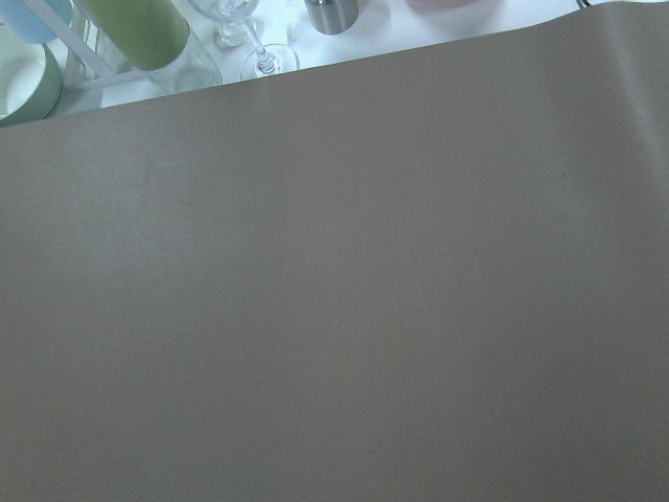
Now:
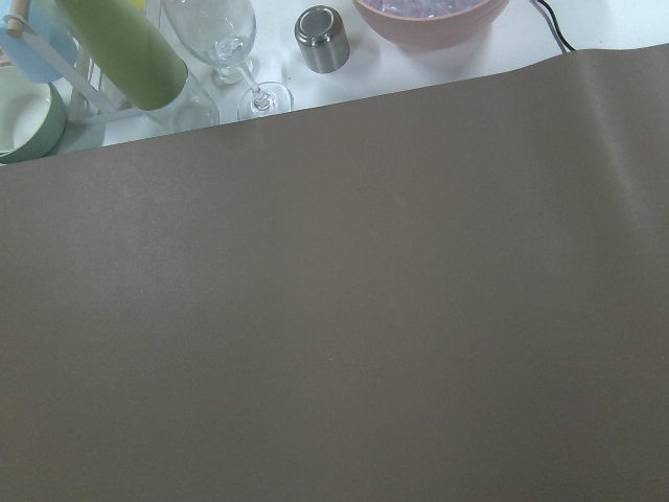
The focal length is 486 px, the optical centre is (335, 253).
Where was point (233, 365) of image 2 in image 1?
[241, 333]
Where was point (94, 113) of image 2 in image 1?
[91, 77]
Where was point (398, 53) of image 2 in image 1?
[409, 12]
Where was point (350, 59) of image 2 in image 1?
[359, 19]
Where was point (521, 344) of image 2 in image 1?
[541, 310]
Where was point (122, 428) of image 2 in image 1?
[127, 397]
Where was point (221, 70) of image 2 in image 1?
[223, 31]
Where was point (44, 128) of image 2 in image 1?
[38, 92]
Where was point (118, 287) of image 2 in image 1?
[120, 253]
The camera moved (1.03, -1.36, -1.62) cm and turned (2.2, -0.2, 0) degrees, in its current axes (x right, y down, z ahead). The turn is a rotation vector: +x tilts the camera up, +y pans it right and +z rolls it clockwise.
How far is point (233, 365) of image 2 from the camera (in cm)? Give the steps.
Match in image 1: (241, 333)
Lens distortion: small
Without the rotation = (241, 333) rotated by (-2.2, 0.2, 0) degrees = (242, 352)
Disparity in y = 352 − 365 = -13 px
Pixels from centre = 352 − 253 = 99 px
Depth = (focal length × move down − pixels from centre × move ahead) ÷ disparity = (486 × (-1.36) − 99 × (-1.62)) ÷ (-13) = (-660.96 − (-160.38)) ÷ (-13) = -500.58 ÷ (-13) = 38.5 cm
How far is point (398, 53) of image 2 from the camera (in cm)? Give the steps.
Match in image 1: (409, 12)
Lens distortion: small
Without the rotation = (409, 12) rotated by (-2.2, 0.2, 0) degrees = (409, 35)
Disparity in y = 35 − 53 = -18 px
Pixels from centre = 35 − 253 = -218 px
Depth = (focal length × move down − pixels from centre × move ahead) ÷ disparity = (486 × (-1.36) − (-218) × (-1.62)) ÷ (-18) = (-660.96 − 353.16) ÷ (-18) = -1014.12 ÷ (-18) = 56.3 cm
